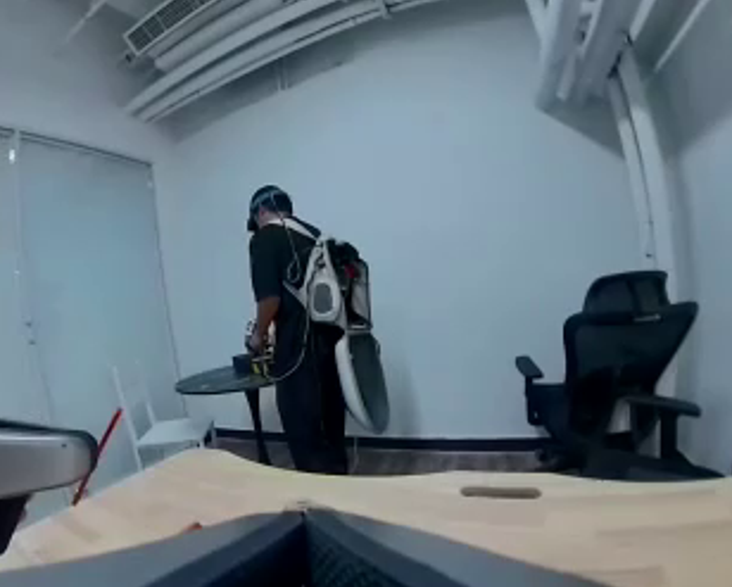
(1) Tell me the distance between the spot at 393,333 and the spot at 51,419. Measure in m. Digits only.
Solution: 2.2
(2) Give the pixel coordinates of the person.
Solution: 298,322
